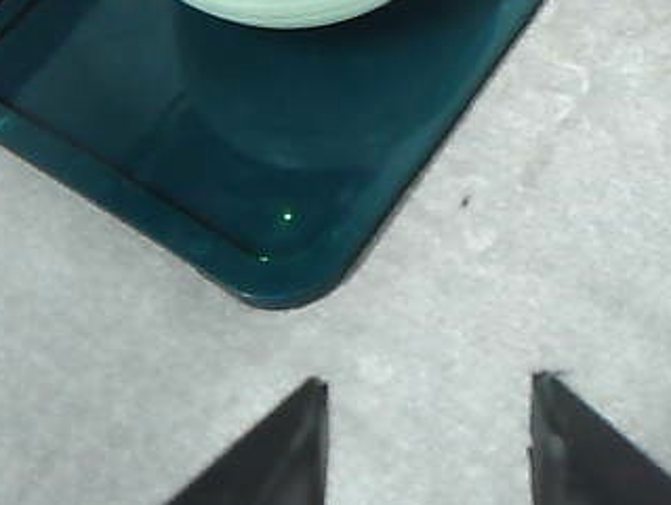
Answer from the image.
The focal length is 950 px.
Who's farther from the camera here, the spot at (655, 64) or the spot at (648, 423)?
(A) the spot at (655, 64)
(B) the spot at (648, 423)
A
